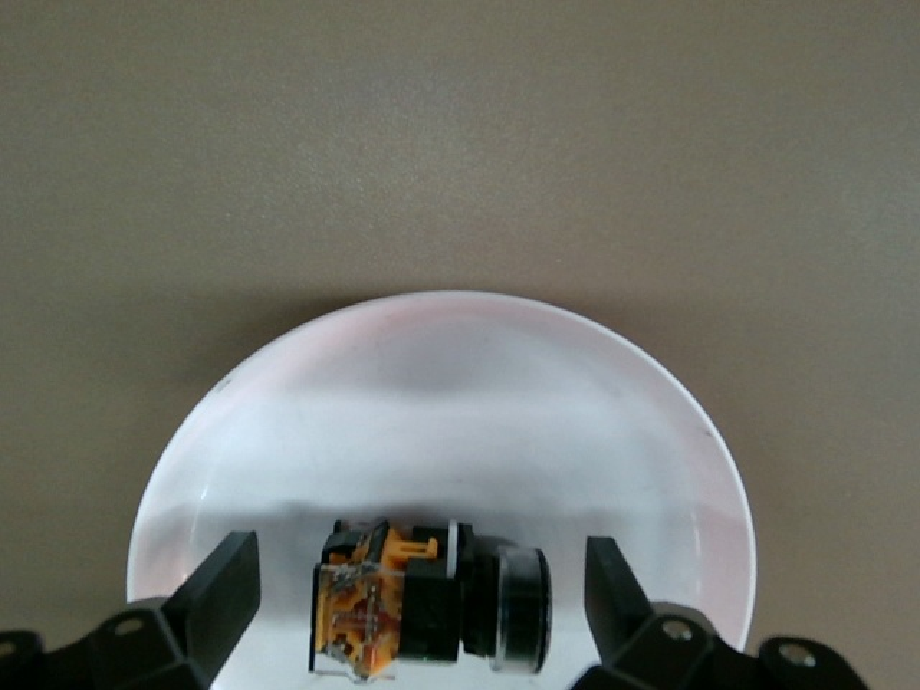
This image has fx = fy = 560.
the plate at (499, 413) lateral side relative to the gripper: right
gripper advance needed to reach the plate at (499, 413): 1 cm
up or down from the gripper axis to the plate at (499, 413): up
